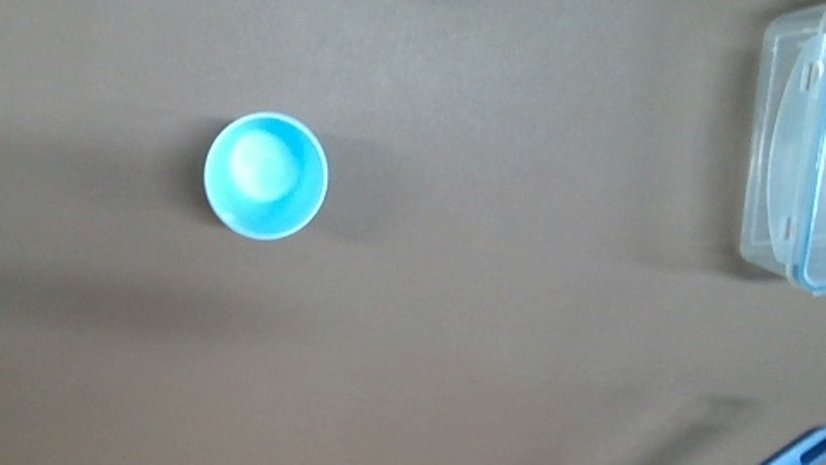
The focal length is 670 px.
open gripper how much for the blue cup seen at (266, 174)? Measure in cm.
8.3
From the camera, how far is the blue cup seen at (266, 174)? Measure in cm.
47.6
